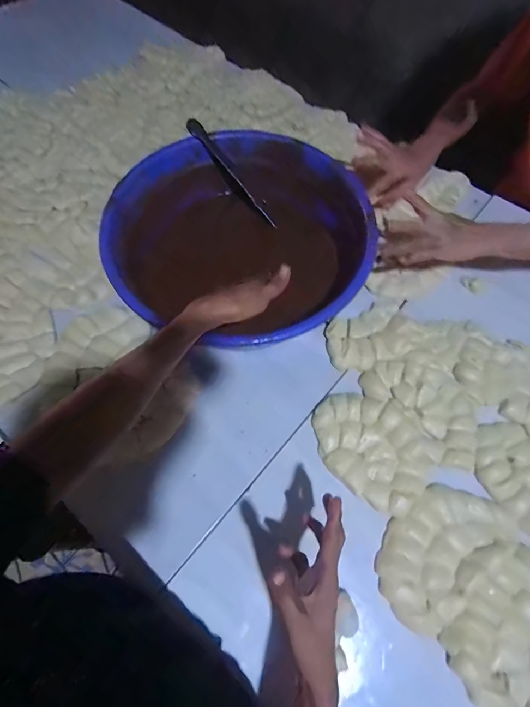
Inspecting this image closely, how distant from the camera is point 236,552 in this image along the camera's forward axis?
20.17 inches

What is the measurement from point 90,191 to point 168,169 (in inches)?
9.76

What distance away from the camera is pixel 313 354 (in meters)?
0.62

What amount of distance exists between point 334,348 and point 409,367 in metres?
0.13

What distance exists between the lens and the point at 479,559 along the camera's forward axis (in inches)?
19.24

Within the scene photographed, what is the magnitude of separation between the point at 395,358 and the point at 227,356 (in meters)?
0.29

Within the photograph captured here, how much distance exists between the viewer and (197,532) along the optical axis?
0.52 meters

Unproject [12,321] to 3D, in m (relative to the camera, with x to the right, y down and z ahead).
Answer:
(-0.446, -0.056, 0.635)

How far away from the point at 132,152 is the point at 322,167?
0.45 metres

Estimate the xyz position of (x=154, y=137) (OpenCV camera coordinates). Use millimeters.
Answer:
(-269, -525, 872)

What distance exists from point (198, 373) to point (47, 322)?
0.986 ft

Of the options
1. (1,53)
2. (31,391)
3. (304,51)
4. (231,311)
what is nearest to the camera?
(231,311)

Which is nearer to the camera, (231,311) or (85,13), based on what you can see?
(231,311)

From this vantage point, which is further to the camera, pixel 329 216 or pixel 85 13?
pixel 85 13

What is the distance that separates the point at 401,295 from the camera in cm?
67.3

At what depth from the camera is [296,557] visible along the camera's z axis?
449 millimetres

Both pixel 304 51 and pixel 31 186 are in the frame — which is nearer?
pixel 31 186

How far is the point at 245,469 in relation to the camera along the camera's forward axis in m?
0.55

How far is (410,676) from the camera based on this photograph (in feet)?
1.51

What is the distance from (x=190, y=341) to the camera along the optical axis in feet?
1.38

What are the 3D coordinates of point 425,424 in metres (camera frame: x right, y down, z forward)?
(0.255, 0.112, 0.571)

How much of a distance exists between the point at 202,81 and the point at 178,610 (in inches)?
46.72

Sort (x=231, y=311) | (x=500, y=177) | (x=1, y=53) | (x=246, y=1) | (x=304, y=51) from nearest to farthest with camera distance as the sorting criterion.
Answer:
(x=231, y=311), (x=500, y=177), (x=246, y=1), (x=304, y=51), (x=1, y=53)
